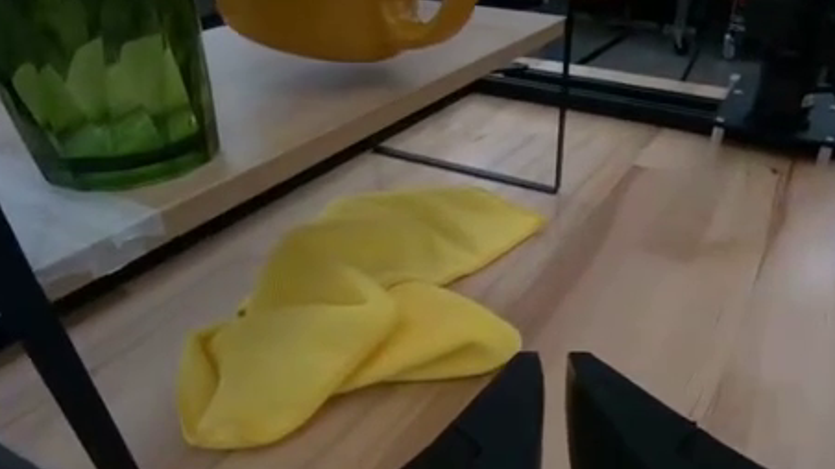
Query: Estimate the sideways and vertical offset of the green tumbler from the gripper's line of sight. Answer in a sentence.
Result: For the TCP to aim directly at the green tumbler, the required in-plane correction is 14.6 centimeters to the left and 7.1 centimeters up.
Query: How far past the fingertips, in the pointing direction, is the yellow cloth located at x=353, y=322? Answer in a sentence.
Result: For the fingertips to be even with the yellow cloth, the arm must advance 19.1 centimeters.
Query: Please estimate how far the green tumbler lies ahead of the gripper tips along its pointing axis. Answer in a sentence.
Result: Looking down the gripper's axis, the fingertips are behind the green tumbler by 10.4 centimeters.
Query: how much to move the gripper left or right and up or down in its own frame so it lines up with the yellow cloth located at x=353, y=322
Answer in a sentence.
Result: In the end effector's frame, pointing the fingers straight at the yellow cloth located at x=353, y=322 calls for a shift of 9.2 centimeters to the left and 7.1 centimeters down.
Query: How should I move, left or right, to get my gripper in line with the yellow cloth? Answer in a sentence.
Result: In this image, the yellow cloth sits on the gripper's left.
